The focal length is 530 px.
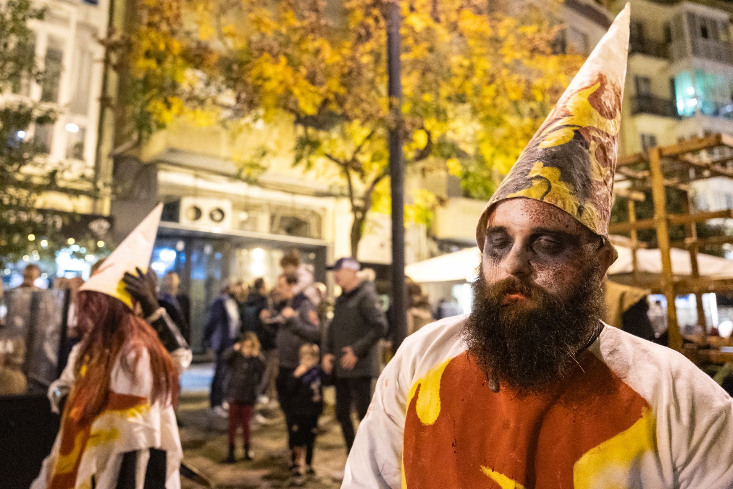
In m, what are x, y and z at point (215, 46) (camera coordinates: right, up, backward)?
(-3.55, 4.64, -12.38)

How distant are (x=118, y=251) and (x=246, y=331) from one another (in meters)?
4.72

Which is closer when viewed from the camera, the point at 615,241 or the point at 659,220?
the point at 659,220

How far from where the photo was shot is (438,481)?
4.90 feet

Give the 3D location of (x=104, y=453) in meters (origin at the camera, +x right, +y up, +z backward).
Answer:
(-1.58, -1.26, -3.18)

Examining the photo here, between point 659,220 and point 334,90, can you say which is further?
point 334,90

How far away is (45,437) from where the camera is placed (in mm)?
4387

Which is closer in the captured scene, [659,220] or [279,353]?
[659,220]

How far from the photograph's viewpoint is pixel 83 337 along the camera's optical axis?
11.7ft

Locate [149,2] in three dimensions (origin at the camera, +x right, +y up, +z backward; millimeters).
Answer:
(-3175, 3526, -7707)

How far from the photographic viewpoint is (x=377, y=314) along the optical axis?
17.7ft

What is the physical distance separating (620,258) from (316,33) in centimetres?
536

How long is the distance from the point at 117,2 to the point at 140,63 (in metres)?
6.37

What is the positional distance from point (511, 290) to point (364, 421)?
2.21 feet

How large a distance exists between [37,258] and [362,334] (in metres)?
8.48

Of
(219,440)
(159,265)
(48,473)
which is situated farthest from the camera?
(159,265)

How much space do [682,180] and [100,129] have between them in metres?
12.5

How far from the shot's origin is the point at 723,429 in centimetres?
131

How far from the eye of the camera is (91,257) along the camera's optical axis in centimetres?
1102

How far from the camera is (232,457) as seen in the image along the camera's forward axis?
6164 millimetres

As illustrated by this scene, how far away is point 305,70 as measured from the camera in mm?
7734

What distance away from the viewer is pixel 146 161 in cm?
1293

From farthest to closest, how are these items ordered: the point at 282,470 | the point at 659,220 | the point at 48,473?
the point at 282,470, the point at 659,220, the point at 48,473
